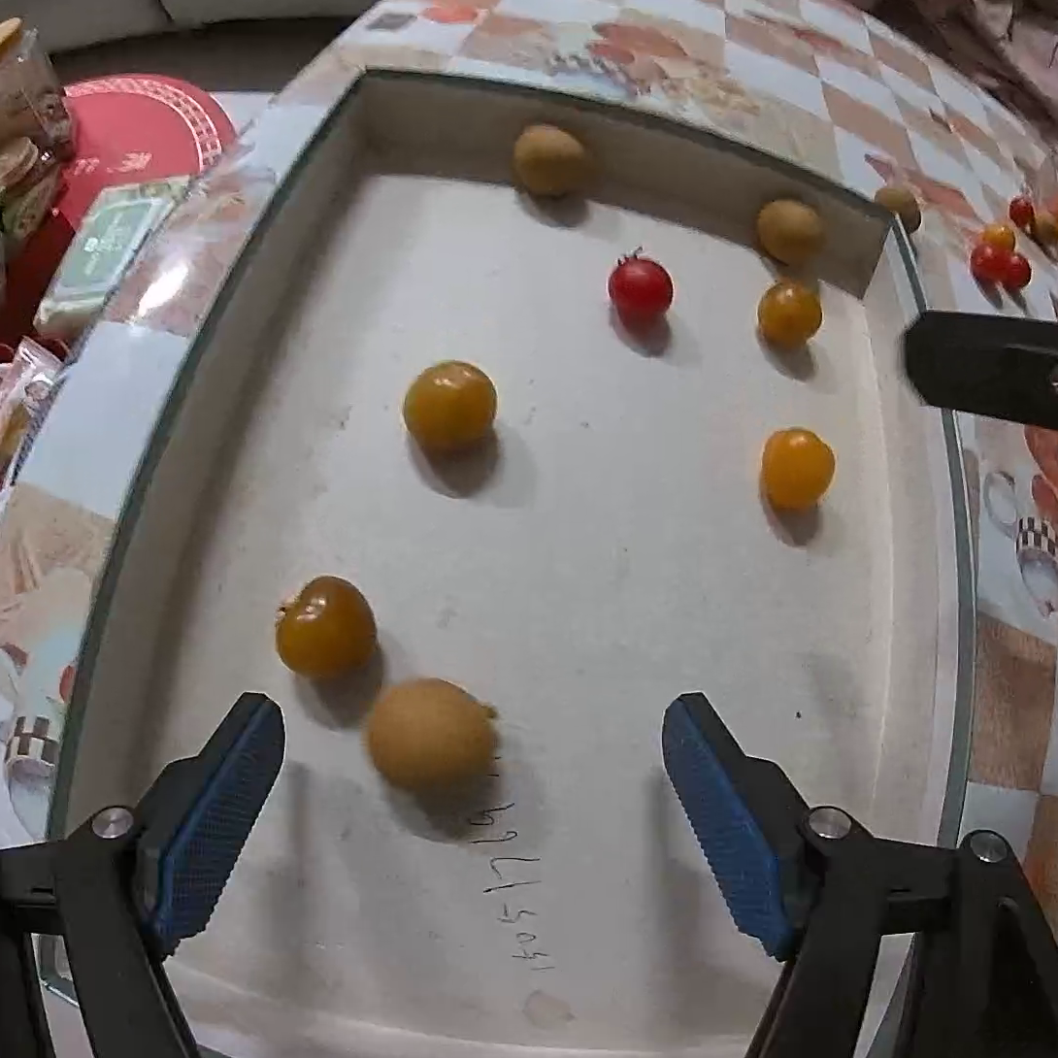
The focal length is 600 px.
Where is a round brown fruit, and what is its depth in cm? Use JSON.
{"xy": [324, 633], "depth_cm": 12.0}
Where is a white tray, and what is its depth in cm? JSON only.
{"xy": [611, 567], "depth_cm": 14.7}
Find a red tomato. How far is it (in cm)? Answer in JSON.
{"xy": [638, 287], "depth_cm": 15.7}
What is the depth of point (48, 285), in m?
0.34
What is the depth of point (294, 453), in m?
0.15
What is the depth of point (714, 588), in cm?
14.8
